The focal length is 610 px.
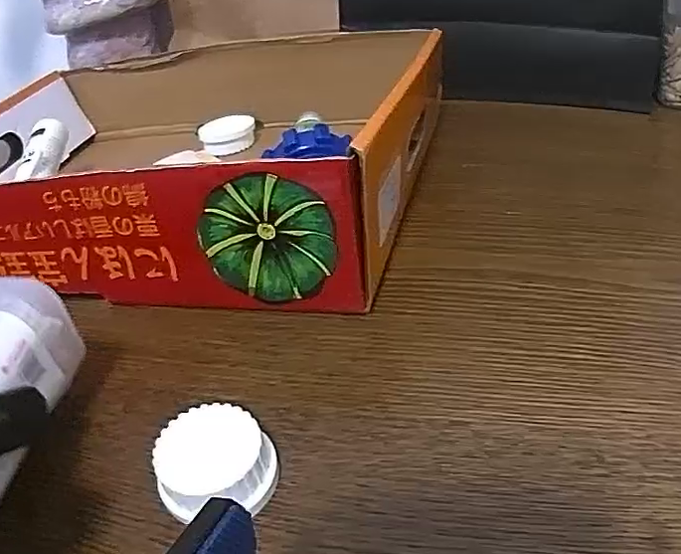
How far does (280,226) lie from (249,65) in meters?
0.246

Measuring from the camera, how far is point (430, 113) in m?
0.355

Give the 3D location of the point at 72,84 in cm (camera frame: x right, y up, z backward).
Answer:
(-23.7, 16.4, -47.3)

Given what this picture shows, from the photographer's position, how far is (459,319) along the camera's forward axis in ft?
0.782

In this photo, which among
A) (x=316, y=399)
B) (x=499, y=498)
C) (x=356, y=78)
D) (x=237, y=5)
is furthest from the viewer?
(x=237, y=5)

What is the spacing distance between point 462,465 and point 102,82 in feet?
1.423

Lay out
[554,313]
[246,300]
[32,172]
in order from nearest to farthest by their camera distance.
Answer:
[554,313]
[246,300]
[32,172]

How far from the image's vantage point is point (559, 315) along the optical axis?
0.758 feet

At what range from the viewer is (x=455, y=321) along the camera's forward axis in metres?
0.237

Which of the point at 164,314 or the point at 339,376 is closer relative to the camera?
the point at 339,376

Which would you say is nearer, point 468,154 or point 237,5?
point 468,154

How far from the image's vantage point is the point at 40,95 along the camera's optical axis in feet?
1.456

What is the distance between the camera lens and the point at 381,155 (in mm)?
239

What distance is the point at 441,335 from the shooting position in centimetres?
23.2

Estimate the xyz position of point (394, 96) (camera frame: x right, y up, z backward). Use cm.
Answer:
(2.1, 7.8, -25.8)

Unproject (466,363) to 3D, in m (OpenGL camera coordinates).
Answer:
(0.046, -0.031, -0.217)

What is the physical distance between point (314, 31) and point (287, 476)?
42.9 centimetres

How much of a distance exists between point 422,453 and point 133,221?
0.491 ft

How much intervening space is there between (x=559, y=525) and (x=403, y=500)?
0.153ft

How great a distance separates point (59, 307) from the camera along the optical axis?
208 millimetres

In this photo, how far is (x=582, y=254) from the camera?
0.871 feet

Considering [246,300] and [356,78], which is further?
[356,78]

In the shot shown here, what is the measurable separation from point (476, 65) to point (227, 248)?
0.296 meters
